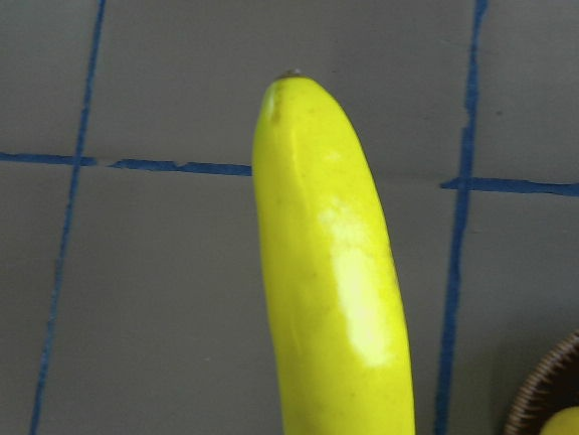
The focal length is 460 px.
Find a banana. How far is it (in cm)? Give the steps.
Position in the image: (333, 299)
Opposite edges: (266, 289), (395, 271)
Size in pixels = sqrt((395 - 266)^2 + (289 - 271)^2) = 130 px
Physical size ≈ 3.9 cm
Depth = focal length * physical size / size in pixels = 460 * 3.9 / 130 = 13.8 cm
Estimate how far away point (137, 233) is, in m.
0.467
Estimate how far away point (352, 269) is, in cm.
13.0
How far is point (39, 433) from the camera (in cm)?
48.0
